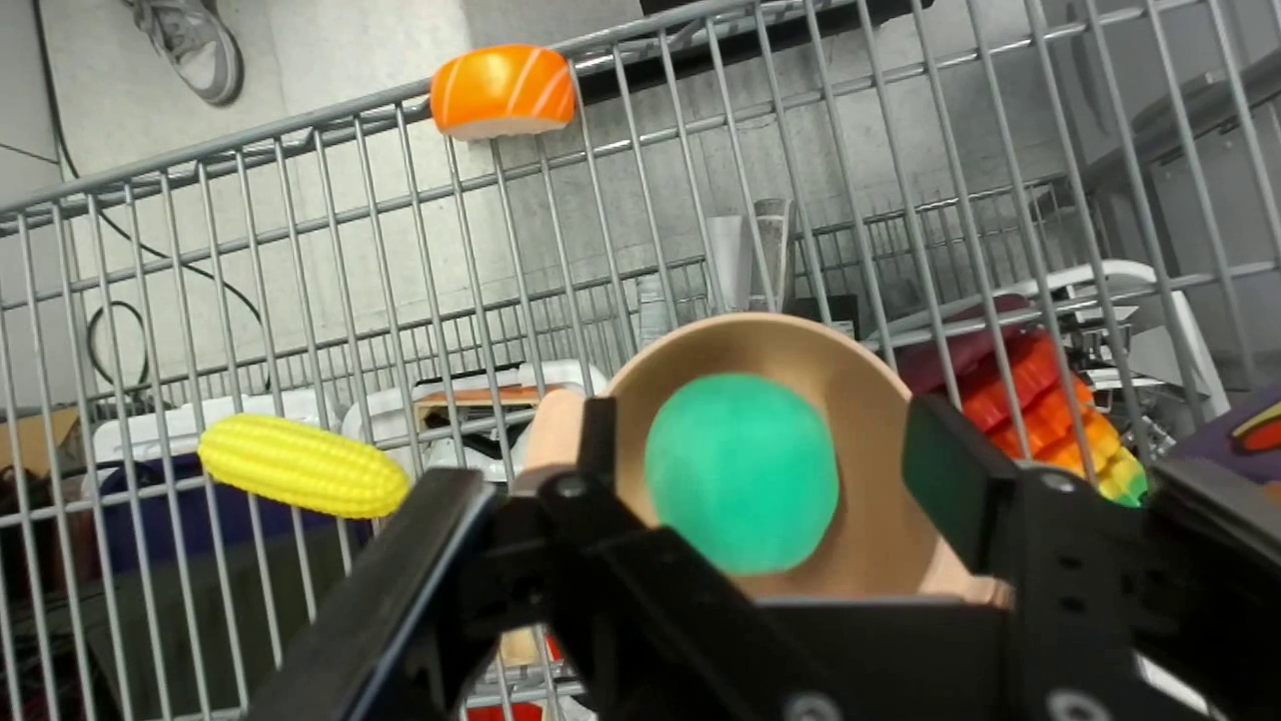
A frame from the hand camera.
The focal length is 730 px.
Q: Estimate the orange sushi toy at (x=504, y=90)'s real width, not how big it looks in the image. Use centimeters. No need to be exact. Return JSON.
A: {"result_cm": 3}
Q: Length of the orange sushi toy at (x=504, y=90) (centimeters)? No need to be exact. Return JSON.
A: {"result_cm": 6}
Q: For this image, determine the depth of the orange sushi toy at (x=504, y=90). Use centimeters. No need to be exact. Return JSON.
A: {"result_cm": 28}
